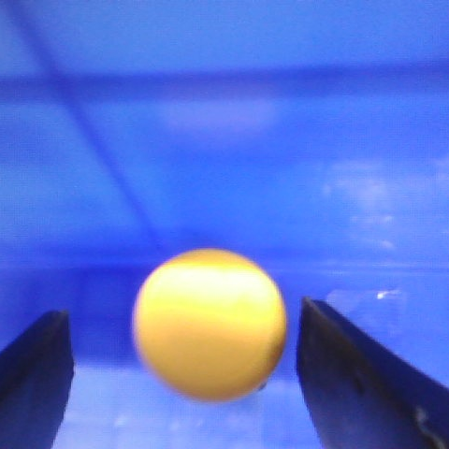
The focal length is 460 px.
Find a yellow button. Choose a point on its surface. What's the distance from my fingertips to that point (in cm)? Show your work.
Where the fingertips would meet: pixel (186, 340), depth ≈ 11.7 cm
Yellow button: pixel (210, 317), depth ≈ 11.9 cm
Forward = object depth − fingertip depth = 11.9 − 11.7 = 0.2 cm
Right of the fingertips ≈ 0.6 cm
Down from the fingertips ≈ -0.5 cm
Total distance = √(forward² + right² + down²) = √(0.2² + 0.6² + (-0.5)²) = 0.8 cm
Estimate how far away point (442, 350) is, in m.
0.180
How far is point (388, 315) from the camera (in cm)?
18.7
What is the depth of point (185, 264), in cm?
12.5
